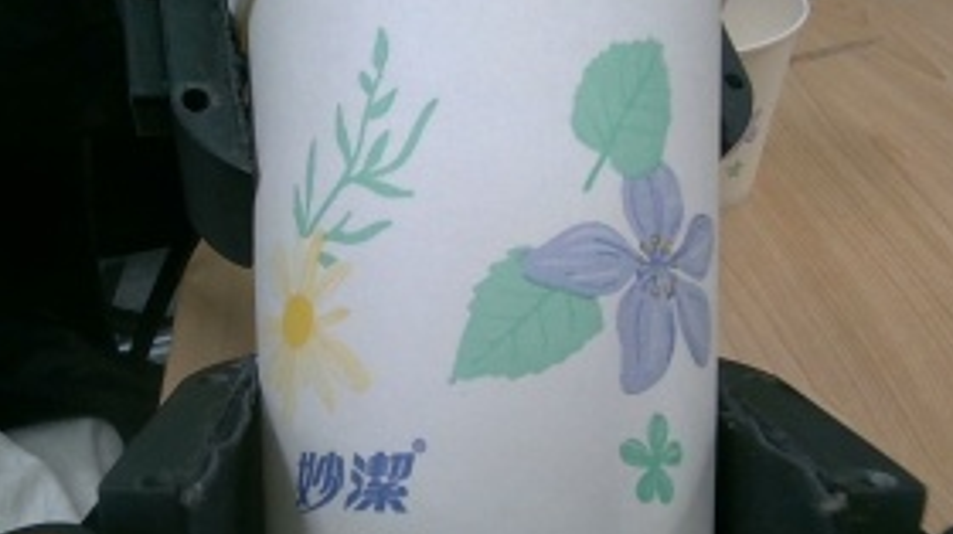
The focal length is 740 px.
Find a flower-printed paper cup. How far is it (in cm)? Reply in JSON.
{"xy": [488, 103], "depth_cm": 6.7}
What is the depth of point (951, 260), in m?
0.291
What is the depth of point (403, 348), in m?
0.070
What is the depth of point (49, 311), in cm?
35.3
